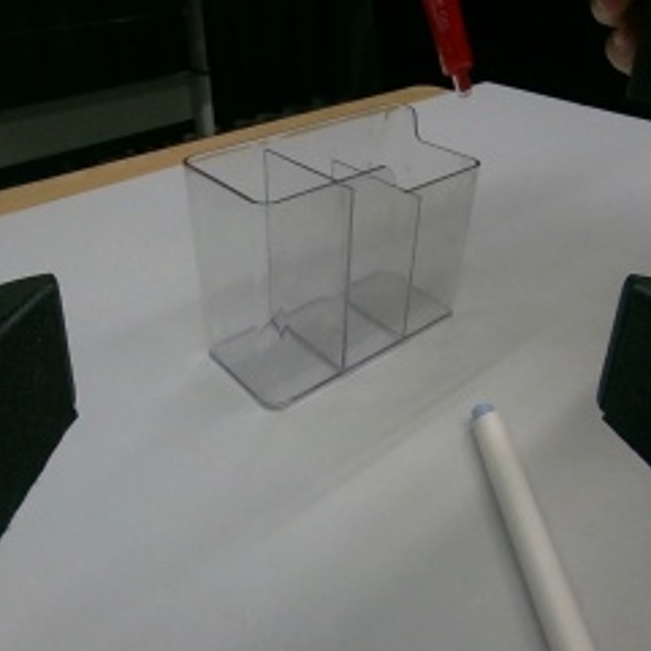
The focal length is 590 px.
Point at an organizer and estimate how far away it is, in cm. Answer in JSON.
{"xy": [334, 259], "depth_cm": 24.5}
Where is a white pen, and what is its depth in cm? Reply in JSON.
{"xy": [524, 530], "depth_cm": 20.5}
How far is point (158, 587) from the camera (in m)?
0.20
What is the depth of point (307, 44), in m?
2.65
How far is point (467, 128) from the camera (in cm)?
58.6
